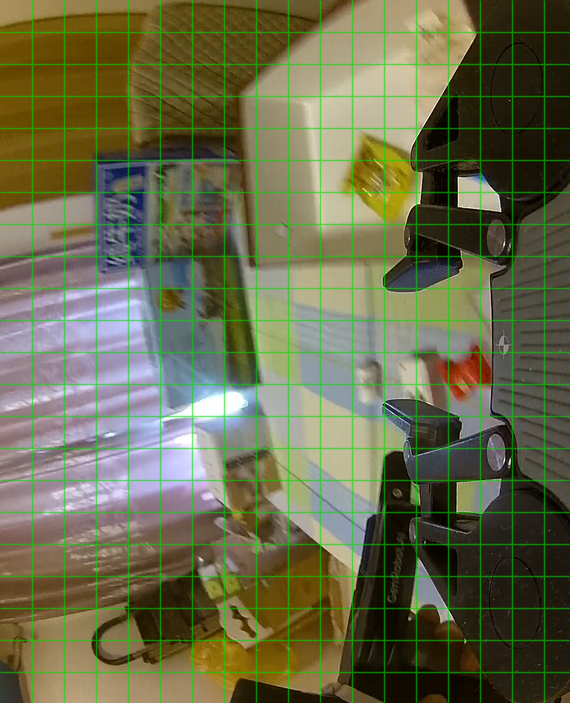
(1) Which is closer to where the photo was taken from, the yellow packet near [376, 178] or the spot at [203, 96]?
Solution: The yellow packet near [376, 178].
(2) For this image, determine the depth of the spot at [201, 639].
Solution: 138.3 cm.
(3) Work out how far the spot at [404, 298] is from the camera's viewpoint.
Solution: 40.2 cm.
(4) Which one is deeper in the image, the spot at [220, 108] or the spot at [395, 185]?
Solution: The spot at [220, 108].
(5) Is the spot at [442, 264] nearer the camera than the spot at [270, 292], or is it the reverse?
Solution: The spot at [442, 264].
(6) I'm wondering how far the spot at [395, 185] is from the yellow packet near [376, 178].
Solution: 2.6 cm.
